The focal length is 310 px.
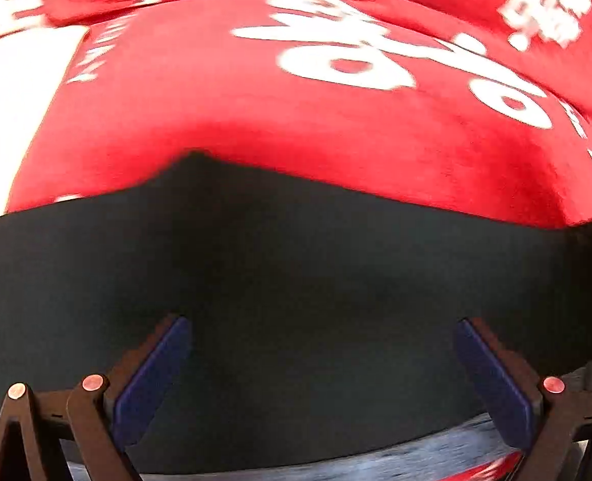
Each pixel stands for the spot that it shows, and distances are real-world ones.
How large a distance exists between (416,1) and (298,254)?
34.2cm

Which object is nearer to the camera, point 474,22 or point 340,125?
point 340,125

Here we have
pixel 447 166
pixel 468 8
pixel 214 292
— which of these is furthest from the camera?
pixel 468 8

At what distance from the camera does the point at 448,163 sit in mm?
217

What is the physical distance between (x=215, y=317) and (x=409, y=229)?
0.12 m

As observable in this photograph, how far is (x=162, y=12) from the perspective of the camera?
268 mm

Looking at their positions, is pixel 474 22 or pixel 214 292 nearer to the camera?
pixel 214 292

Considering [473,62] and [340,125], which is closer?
[340,125]

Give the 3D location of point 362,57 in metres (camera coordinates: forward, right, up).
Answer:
(0.253, 0.060, 0.170)

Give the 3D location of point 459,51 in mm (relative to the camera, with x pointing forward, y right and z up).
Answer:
(287, 191, 223)

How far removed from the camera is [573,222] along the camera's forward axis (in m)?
0.22

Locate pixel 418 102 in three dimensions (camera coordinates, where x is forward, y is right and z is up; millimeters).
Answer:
(239, 105, 119)

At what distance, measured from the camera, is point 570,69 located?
0.970ft

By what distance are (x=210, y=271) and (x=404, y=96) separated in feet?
0.69

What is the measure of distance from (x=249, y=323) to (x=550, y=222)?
0.26 meters

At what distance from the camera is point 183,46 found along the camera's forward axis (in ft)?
0.81

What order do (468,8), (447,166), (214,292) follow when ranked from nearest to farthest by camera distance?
1. (214,292)
2. (447,166)
3. (468,8)

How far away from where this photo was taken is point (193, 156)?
0.17 metres

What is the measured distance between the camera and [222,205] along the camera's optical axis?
0.550 feet

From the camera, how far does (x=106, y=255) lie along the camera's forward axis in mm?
153

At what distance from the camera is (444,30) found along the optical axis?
0.924 feet

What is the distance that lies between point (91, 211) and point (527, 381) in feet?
0.70

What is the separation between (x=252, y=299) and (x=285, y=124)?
5.02 inches
